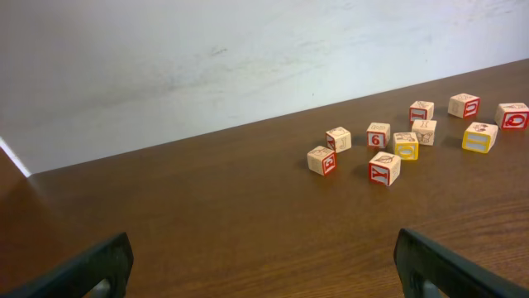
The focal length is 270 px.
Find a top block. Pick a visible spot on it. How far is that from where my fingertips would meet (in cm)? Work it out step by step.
Where the fingertips would meet: at (262, 244), depth ≈ 9.5 cm
Top block: at (464, 103), depth ≈ 44.9 cm
Forward = object depth - fingertip depth = 44.9 - 9.5 = 35.4 cm
Right of the fingertips ≈ 33.7 cm
Down from the fingertips ≈ -11.1 cm
Total distance = √(forward² + right² + down²) = √(35.4² + 33.7² + (-11.1)²) = 50.1 cm
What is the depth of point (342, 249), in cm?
28.9
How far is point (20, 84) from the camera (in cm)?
54.9
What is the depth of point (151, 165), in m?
0.554
